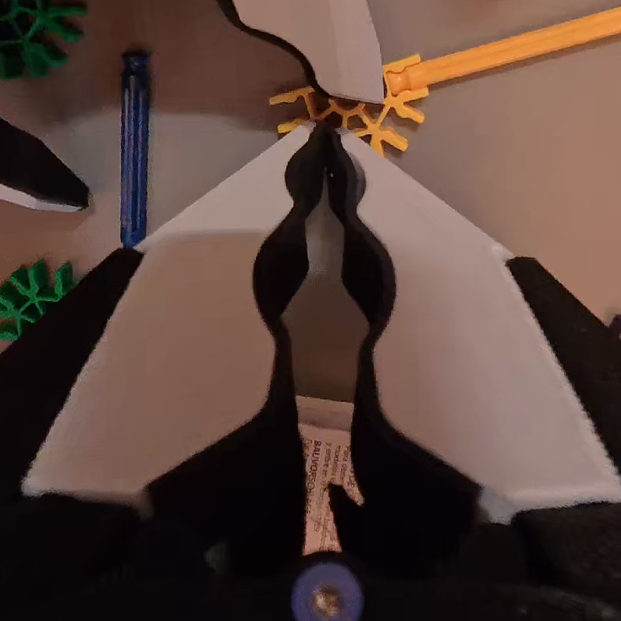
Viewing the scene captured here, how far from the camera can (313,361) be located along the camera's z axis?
18.7 cm

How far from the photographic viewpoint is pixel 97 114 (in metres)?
0.159

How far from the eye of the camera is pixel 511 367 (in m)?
0.079

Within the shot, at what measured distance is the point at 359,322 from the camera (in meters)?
0.179

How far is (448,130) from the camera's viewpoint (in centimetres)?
14.9
